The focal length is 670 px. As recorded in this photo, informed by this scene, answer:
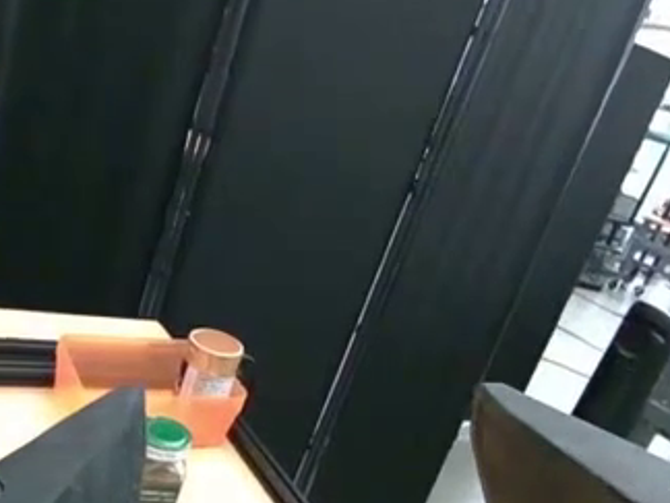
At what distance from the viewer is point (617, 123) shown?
281.7cm

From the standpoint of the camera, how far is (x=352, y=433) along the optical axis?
1896mm

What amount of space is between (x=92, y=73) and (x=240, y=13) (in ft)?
1.10

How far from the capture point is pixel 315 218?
1.56 metres

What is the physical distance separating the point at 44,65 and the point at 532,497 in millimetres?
1471

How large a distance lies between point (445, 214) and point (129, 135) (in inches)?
31.97

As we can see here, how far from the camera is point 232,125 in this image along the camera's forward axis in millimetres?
1386

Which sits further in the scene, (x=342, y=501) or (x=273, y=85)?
(x=342, y=501)

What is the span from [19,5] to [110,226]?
19.21 inches

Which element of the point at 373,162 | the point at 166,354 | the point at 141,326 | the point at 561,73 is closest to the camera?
the point at 166,354

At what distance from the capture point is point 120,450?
0.280ft

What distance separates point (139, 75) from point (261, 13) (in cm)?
27.9

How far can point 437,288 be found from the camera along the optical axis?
184.7cm

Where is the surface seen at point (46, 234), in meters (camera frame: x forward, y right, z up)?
(1.440, -0.653, 0.039)

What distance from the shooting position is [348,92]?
1.48m

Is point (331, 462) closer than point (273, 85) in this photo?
No

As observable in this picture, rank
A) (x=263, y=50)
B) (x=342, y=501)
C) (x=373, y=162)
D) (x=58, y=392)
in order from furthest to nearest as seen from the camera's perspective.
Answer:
(x=342, y=501) → (x=373, y=162) → (x=263, y=50) → (x=58, y=392)

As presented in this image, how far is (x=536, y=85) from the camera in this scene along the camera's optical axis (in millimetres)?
1752

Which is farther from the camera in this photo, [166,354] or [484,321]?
[484,321]

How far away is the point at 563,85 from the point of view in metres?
1.81

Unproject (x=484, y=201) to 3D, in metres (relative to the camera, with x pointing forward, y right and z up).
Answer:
(1.811, 0.378, 0.125)

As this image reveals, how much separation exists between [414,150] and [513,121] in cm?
29.7

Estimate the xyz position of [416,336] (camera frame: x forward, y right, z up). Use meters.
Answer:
(1.877, 0.217, -0.236)
